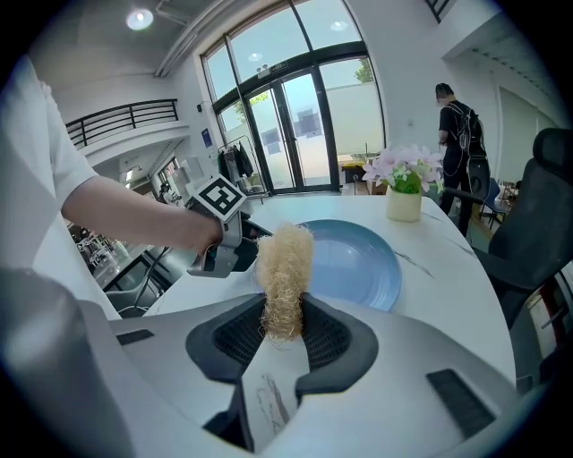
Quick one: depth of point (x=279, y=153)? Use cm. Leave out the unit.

271.2

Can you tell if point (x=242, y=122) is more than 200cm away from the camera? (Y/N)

Y

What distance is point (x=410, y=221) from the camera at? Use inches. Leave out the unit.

11.2

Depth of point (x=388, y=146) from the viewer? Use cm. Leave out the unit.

165.0

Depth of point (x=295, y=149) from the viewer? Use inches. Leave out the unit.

99.1

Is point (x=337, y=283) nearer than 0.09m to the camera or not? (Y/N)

N

